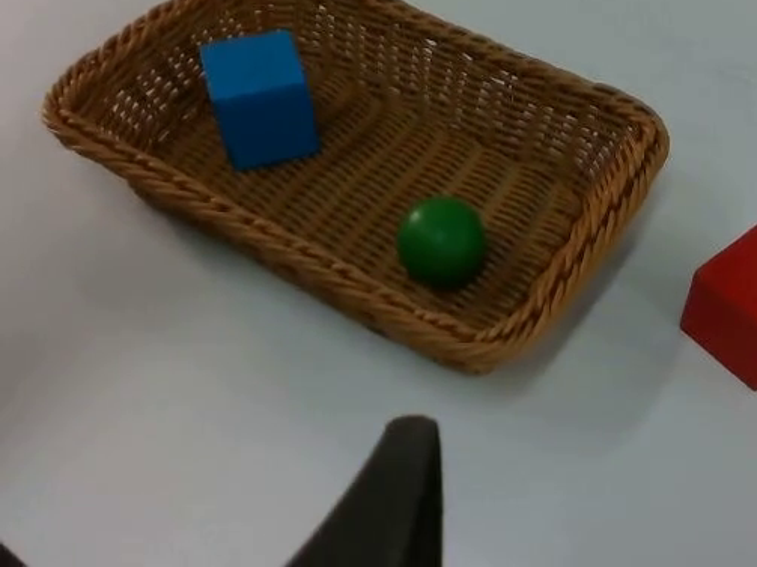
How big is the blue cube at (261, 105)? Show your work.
Physical span ≈ 7.1 cm
Edge pixels: (246, 36), (274, 163)
Apparent span = √((274 - 246)² + (163 - 36)²) = 130 px
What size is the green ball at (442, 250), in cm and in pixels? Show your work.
Physical span ≈ 4.6 cm
Edge pixels: (442, 196), (442, 288)
Apparent span = 288 - 196 = 92 px
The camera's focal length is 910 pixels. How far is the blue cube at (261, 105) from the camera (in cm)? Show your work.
Distance from the camera = focal length × physical span / apparent span = 910 × 7.1 / 130 = 49.7 cm
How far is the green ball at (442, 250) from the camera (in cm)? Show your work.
Distance from the camera = focal length × physical span / apparent span = 910 × 4.6 / 92 = 45.5 cm
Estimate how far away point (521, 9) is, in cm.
64.3
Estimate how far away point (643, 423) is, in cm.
43.5
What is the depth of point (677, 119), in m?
0.57
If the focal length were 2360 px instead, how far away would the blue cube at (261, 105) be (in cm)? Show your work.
Distance from the camera = focal length × physical span / apparent span = 2360 × 7.1 / 130 = 128.9 cm
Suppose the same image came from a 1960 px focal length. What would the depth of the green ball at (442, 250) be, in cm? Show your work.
Distance from the camera = focal length × physical span / apparent span = 1960 × 4.6 / 92 = 98.0 cm
